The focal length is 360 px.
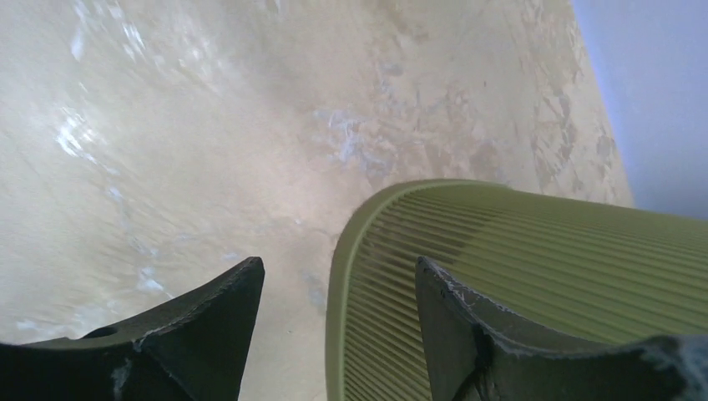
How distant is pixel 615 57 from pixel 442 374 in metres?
0.517

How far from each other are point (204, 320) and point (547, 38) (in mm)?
457

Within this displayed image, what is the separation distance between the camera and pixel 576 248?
0.565ft

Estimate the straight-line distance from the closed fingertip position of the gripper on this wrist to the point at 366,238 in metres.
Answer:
0.118

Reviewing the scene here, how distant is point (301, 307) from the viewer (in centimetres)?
26.8

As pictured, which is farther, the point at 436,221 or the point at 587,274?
the point at 436,221

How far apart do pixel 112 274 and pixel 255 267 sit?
0.403 ft

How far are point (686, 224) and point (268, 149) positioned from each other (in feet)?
0.786

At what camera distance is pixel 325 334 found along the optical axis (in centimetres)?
28.2

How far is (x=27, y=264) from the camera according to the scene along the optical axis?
18.1 centimetres

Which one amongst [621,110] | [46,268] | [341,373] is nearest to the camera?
[46,268]

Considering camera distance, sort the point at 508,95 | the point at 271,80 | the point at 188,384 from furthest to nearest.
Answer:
the point at 508,95, the point at 271,80, the point at 188,384

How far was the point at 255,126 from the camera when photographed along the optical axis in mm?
237

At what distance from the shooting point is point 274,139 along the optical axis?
9.64 inches

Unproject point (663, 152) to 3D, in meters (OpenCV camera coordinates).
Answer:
(0.433, -0.074, 0.506)

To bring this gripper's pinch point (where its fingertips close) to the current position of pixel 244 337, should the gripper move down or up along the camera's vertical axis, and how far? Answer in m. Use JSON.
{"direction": "down", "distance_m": 0.021}

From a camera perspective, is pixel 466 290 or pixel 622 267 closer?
pixel 466 290

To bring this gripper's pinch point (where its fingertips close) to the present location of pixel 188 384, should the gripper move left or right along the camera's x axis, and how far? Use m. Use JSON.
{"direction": "left", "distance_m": 0.031}

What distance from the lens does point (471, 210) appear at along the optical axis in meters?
0.228

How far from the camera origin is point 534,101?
1.312ft

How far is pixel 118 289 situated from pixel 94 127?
0.091 metres

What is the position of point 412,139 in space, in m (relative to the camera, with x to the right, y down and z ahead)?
(0.046, -0.056, 0.310)

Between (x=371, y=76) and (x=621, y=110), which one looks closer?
(x=371, y=76)

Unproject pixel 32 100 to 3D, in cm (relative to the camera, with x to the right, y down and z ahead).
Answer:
(-16.2, -5.1, 17.6)

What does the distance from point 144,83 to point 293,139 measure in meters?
0.094

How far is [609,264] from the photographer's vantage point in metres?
0.160

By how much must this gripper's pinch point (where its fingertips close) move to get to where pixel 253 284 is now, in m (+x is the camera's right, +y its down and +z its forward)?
(-0.031, 0.005, -0.018)
